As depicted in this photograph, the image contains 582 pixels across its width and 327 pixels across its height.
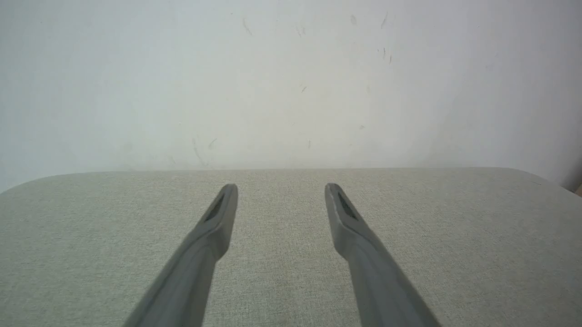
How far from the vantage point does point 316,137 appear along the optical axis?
0.556m

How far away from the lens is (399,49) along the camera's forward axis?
0.472 metres

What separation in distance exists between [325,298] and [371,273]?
158 mm

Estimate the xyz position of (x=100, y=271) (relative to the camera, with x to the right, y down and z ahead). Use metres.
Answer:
(-0.176, 0.106, 0.201)

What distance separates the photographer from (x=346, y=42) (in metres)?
0.450

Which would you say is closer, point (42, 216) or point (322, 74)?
point (42, 216)

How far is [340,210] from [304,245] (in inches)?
6.98

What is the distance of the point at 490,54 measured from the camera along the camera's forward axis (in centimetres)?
50.4

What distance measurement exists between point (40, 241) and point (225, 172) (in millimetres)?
240

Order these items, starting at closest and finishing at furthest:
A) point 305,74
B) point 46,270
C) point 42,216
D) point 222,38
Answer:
point 46,270 < point 42,216 < point 222,38 < point 305,74

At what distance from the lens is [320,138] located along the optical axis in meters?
0.560

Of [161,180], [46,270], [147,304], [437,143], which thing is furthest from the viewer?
[437,143]

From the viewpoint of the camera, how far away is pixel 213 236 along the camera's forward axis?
0.073m

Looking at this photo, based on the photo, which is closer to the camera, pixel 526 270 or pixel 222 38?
pixel 526 270

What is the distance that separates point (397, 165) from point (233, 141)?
17.88 inches

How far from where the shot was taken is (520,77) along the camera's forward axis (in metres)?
0.546

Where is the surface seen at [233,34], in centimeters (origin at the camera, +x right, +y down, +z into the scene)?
(-10.5, -23.1, 41.6)

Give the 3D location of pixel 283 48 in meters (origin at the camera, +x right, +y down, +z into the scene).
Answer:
(-0.013, -0.215, 0.441)

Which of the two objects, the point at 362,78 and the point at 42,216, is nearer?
the point at 42,216

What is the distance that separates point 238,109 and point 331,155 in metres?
0.262

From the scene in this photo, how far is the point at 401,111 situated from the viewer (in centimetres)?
55.0

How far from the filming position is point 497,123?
610mm

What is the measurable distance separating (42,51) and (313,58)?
0.508 meters
